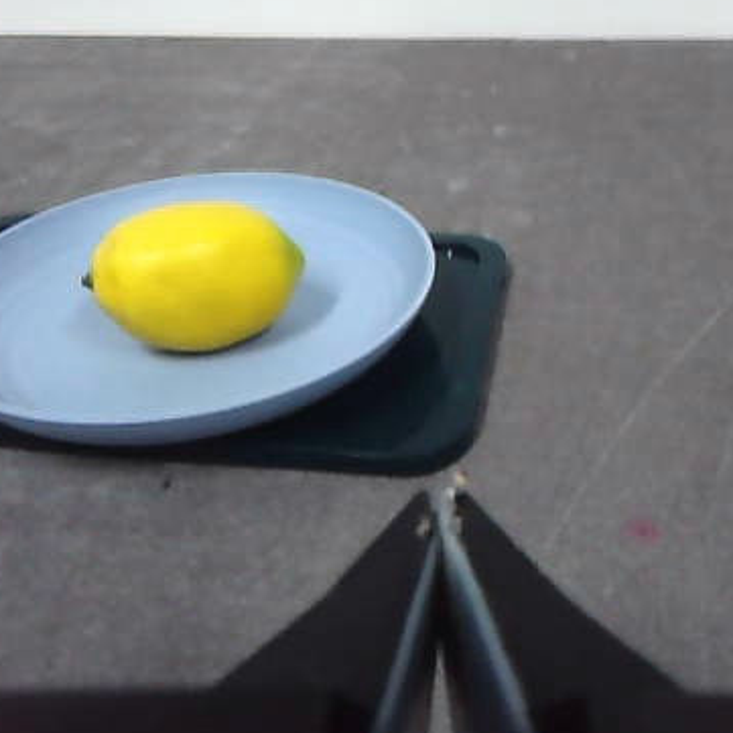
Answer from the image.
farther from viewpoint the lemon vs the plate	the plate
the lemon width estimate	75 mm
